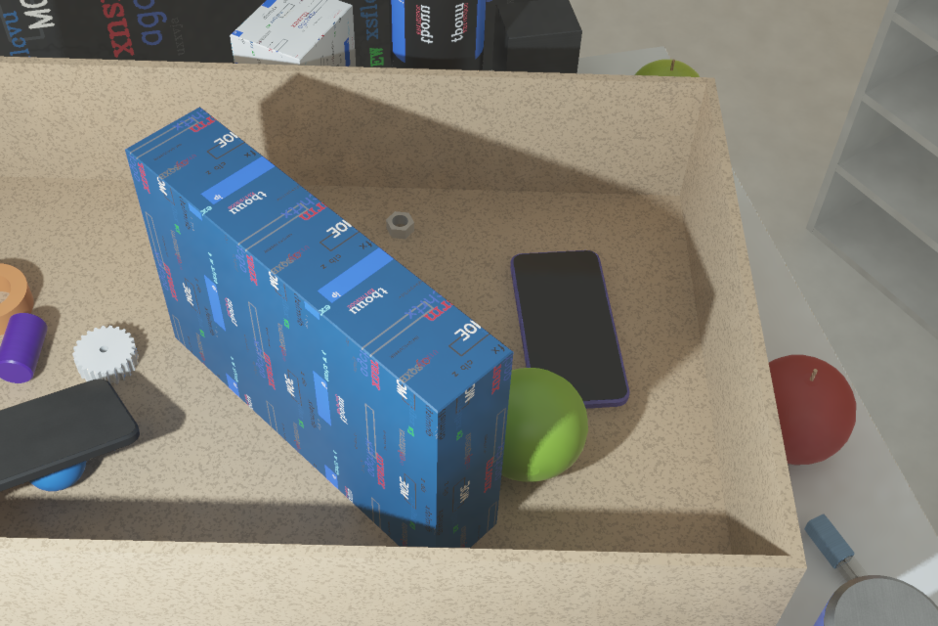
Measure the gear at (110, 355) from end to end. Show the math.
True size: about 4.4 cm
Opposite edges: (72, 355), (137, 355)
Size in pixels = 137 - 72 = 65 px
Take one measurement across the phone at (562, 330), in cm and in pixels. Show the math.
True size: about 6.9 cm
Opposite edges: (522, 337), (613, 322)
Size in pixels = sqrt((613 - 522)^2 + (337 - 322)^2) = 92 px
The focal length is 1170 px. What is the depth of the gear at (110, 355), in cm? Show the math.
Depth = focal length * true size / size in pixels = 1170 * 4.4 / 65 = 79.2 cm
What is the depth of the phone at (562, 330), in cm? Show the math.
Depth = focal length * true size / size in pixels = 1170 * 6.9 / 92 = 87.8 cm
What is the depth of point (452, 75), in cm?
86.5
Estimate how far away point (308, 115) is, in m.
0.896
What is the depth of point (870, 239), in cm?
212.2
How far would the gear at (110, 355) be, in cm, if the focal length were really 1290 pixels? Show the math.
Depth = focal length * true size / size in pixels = 1290 * 4.4 / 65 = 87.3 cm
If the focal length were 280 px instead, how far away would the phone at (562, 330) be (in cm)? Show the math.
Depth = focal length * true size / size in pixels = 280 * 6.9 / 92 = 21.0 cm
